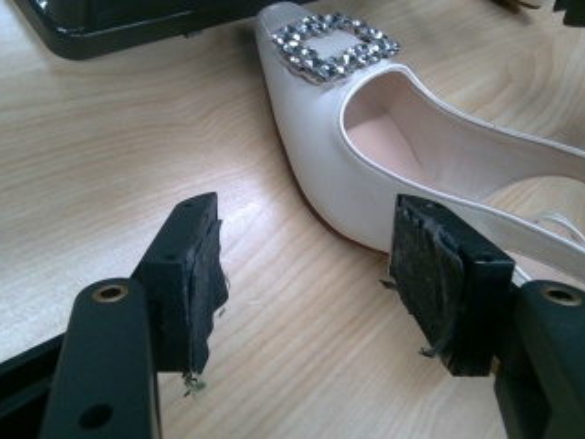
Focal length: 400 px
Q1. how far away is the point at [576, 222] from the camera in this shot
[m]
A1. From where the picture was taken, the point at [576, 222] is about 0.28 m away.

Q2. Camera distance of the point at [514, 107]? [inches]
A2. In camera coordinates, the point at [514, 107] has a depth of 12 in.

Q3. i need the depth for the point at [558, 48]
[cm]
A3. From the lens, the point at [558, 48] is about 39 cm away.

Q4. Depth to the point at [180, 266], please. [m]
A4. The camera is separated from the point at [180, 266] by 0.07 m.

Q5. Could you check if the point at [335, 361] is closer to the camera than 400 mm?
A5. Yes.

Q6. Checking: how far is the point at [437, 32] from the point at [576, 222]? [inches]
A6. Measured point to point, the point at [437, 32] and the point at [576, 222] are 7 in apart.

